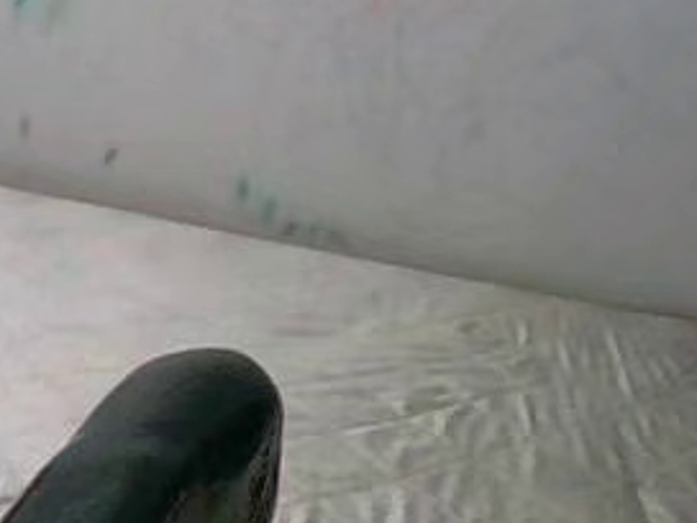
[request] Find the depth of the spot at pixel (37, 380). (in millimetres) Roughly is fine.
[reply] approx. 985 mm
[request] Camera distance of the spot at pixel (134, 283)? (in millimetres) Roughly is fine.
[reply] approx. 1233 mm
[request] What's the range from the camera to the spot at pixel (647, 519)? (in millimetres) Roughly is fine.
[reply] approx. 897 mm
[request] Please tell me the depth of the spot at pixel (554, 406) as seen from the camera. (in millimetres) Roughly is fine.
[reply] approx. 1086 mm
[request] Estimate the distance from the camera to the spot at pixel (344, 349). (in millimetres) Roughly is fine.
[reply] approx. 1146 mm
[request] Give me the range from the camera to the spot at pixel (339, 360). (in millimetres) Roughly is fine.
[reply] approx. 1121 mm
